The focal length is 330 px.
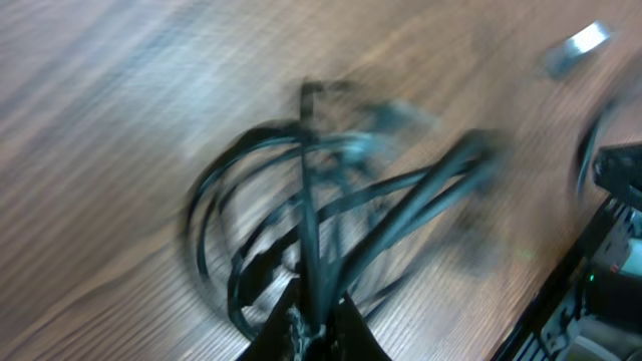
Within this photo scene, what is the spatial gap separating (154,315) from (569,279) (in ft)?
1.510

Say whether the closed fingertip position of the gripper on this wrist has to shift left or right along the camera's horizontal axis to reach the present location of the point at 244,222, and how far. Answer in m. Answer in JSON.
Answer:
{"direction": "left", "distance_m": 0.056}

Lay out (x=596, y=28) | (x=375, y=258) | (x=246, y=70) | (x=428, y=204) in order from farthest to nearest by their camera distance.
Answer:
(x=596, y=28)
(x=428, y=204)
(x=375, y=258)
(x=246, y=70)

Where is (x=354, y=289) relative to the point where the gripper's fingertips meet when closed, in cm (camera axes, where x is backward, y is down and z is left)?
(-19.1, 6.2, -2.9)

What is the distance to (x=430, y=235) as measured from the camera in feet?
1.053

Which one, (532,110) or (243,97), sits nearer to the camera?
(243,97)

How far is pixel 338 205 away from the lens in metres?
0.268

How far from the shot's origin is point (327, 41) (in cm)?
25.1

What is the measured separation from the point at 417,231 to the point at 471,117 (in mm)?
128

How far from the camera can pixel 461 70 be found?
315 millimetres

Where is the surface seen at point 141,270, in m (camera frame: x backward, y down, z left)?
(-0.211, 0.058, 0.118)

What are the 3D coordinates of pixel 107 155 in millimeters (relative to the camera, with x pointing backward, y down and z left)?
(-196, -15, 130)

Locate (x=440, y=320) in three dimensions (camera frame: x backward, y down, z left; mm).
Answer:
(-341, 147, -125)

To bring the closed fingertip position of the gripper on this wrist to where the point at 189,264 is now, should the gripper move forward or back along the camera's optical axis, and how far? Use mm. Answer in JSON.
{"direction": "forward", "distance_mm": 129}

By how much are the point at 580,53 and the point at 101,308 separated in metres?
0.554

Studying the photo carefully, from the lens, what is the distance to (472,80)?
0.324m

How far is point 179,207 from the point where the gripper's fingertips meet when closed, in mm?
155

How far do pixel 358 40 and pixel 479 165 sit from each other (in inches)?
7.31

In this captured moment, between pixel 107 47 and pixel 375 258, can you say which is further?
pixel 375 258

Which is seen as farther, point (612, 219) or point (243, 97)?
point (612, 219)

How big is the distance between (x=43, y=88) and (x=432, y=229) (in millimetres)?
316

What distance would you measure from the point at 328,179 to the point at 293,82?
8.0 cm

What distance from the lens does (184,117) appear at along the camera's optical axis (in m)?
0.212

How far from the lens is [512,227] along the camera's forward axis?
0.377 meters

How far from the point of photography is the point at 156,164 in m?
0.209

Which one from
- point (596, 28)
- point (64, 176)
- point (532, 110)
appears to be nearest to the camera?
point (64, 176)

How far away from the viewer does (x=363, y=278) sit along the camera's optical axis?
0.953ft
